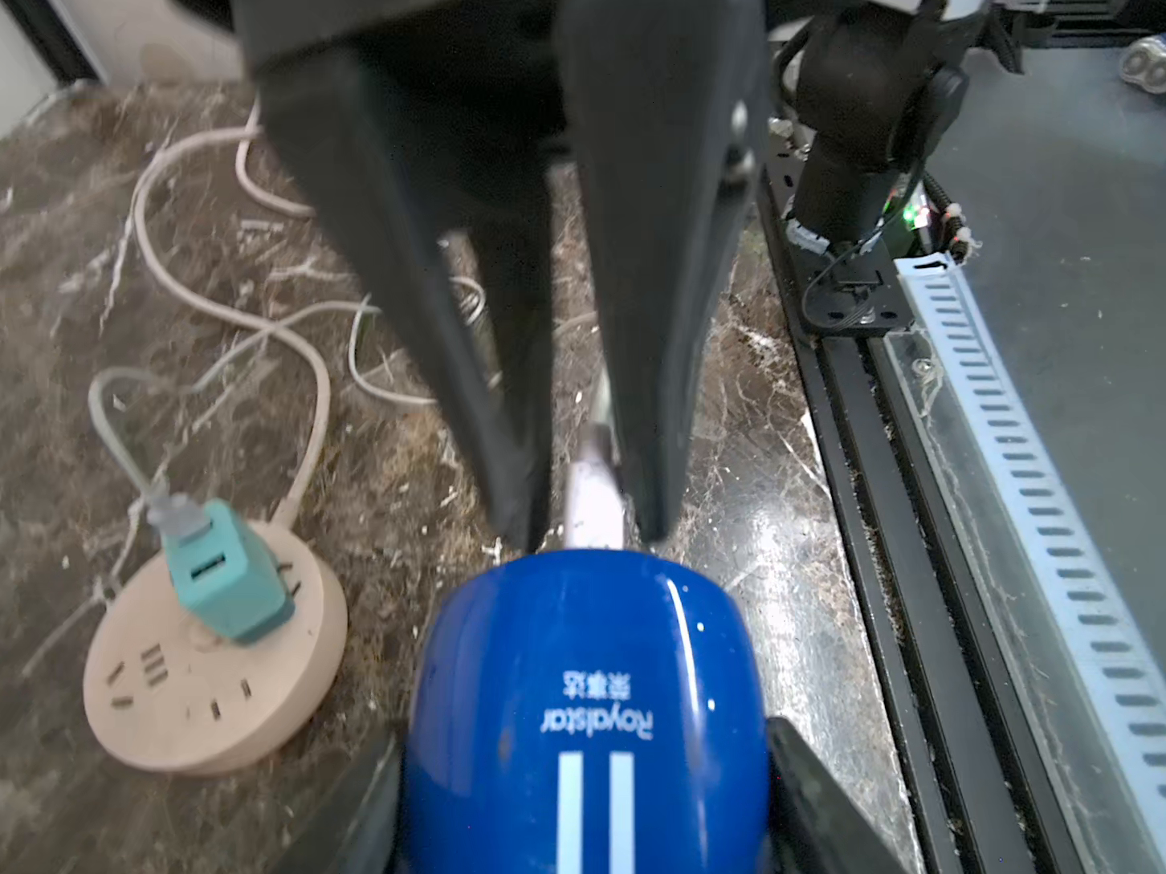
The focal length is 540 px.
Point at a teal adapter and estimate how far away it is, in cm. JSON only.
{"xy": [222, 567], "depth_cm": 20.8}
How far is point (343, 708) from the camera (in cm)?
25.1
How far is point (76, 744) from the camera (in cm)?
24.4
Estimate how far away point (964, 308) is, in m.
0.373
